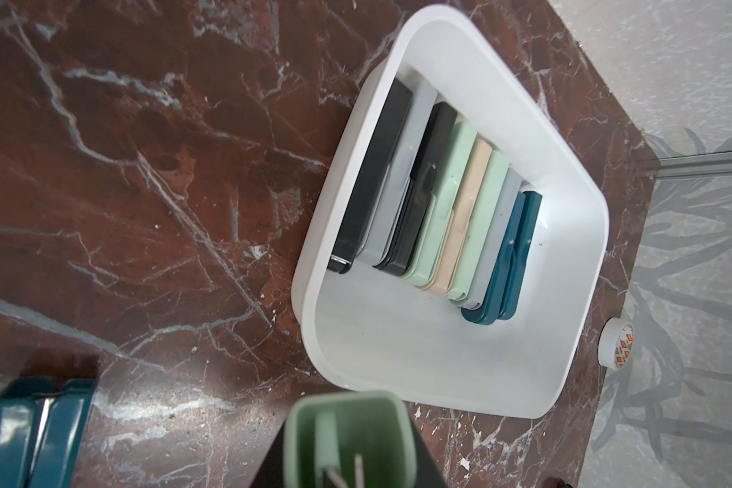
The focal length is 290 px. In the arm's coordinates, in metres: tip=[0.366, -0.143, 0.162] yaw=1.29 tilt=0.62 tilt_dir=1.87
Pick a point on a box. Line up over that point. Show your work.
Box: pixel (565, 181)
Going straight down, the gripper lands at: (247, 304)
Error right in the picture ~ 0.329 m
Error up in the picture ~ 0.097 m
Picture right, in the arm's axes = (cos(yaw), sin(yaw)) = (cos(1.29), sin(1.29)) = (0.277, 0.961)
Picture up, in the arm's axes = (-sin(yaw), cos(yaw)) = (-0.961, 0.277)
Move = error right * picture right + error up * picture up = 0.329 * (0.277, 0.961) + 0.097 * (-0.961, 0.277) = (-0.002, 0.343) m
Target = tip + move = (0.366, -0.143) + (-0.002, 0.343) = (0.364, 0.200) m
Distance to move = sqrt((-0.002)**2 + 0.343**2) = 0.343 m
Already lined up (within 0.02 m)? 0.343 >= 0.02, so no
